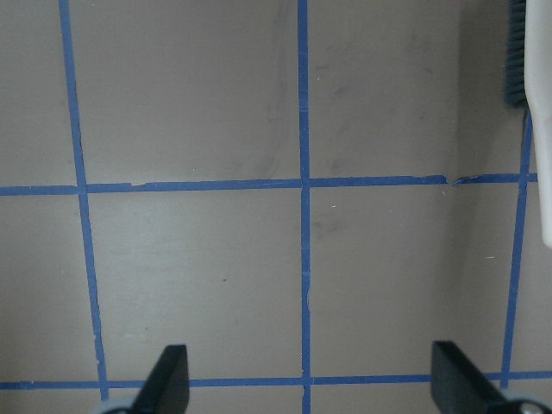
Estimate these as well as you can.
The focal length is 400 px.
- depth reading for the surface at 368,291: 459 mm
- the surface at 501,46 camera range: 407 mm
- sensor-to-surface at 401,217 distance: 443 mm
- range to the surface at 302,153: 430 mm
